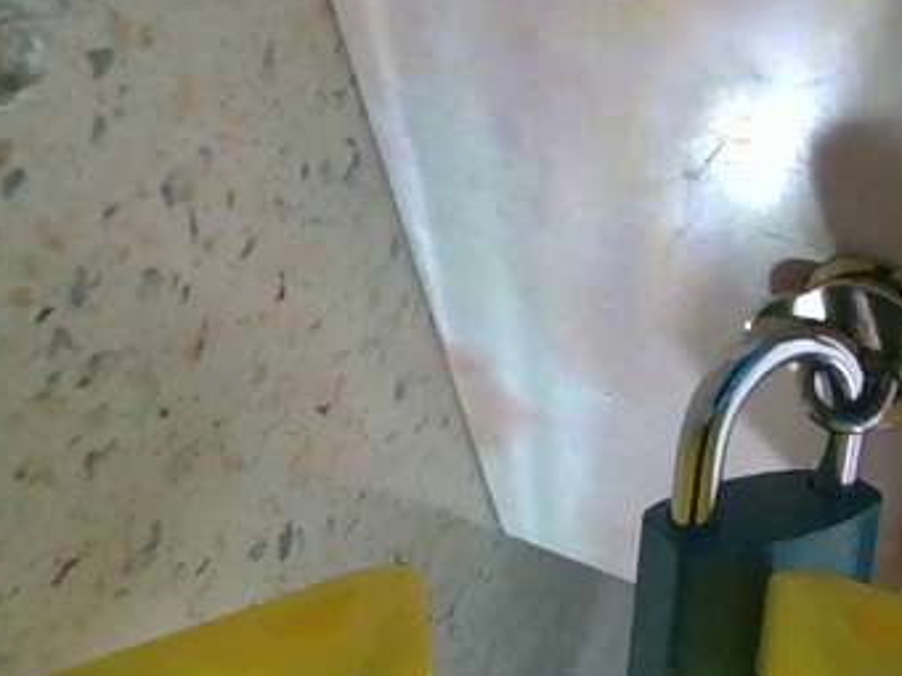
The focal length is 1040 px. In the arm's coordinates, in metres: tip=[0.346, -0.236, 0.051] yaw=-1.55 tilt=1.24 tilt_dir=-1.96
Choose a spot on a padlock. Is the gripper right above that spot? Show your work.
Padlock: pixel (754, 603)
Going straight down, the gripper lands at: (594, 621)
Error right in the picture ≈ 0.006 m
Error up in the picture ≈ 0.001 m
Picture right, in the arm's axes = (cos(yaw), sin(yaw)) = (cos(-1.55), sin(-1.55)) = (0.021, -1.000)
Picture up, in the arm's axes = (-sin(yaw), cos(yaw)) = (1.000, 0.021)
Move = error right * picture right + error up * picture up = 0.006 * (0.021, -1.000) + 0.001 * (1.000, 0.021) = (0.001, -0.006) m
New position = tip + move = (0.346, -0.236) + (0.001, -0.006) = (0.347, -0.242) m
Distance to move = sqrt(0.001^2 + (-0.006)^2) = 0.006 m
Lined up (within 0.02 m)? 0.006 < 0.02, so yes
